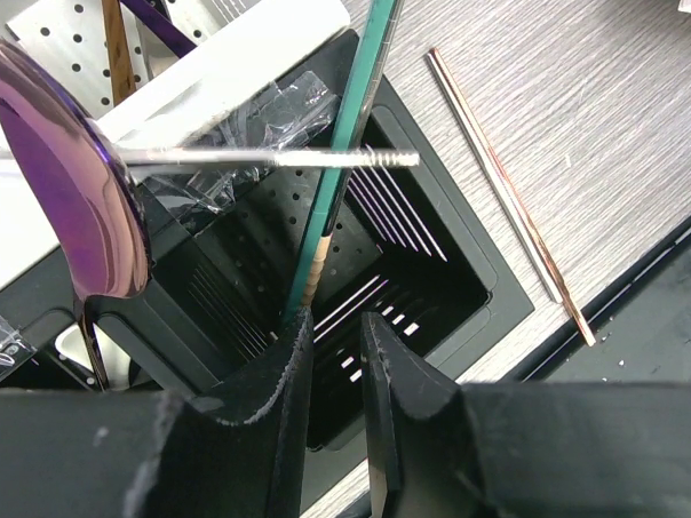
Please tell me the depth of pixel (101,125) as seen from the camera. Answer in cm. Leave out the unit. 11.0
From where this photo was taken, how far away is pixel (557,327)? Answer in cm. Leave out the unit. 31.4
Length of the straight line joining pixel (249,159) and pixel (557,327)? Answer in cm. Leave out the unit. 27.3
